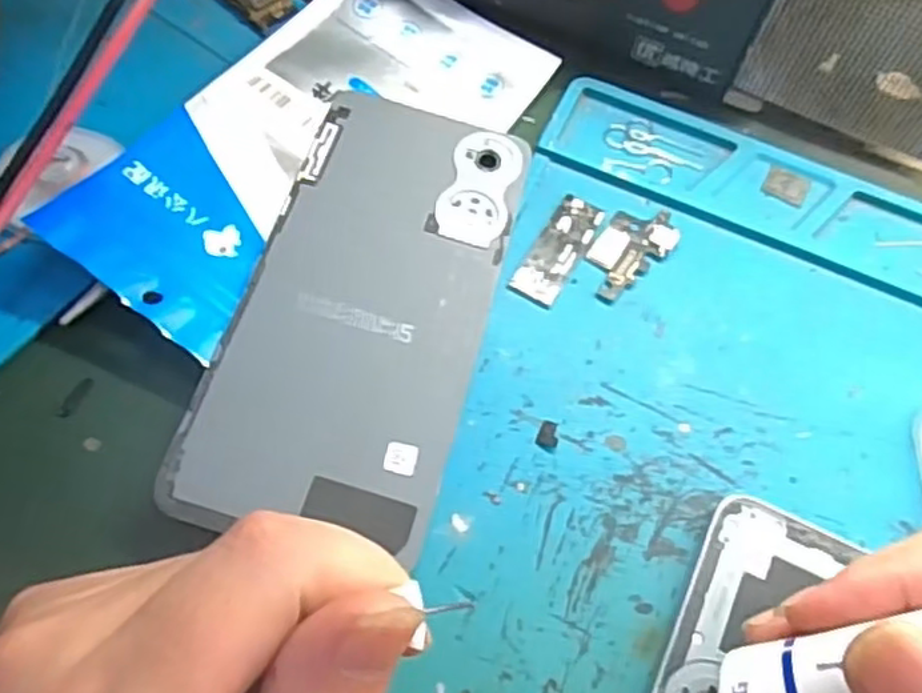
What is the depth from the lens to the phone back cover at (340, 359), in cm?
25.4
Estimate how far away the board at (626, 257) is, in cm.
27.4
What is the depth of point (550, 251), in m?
0.269
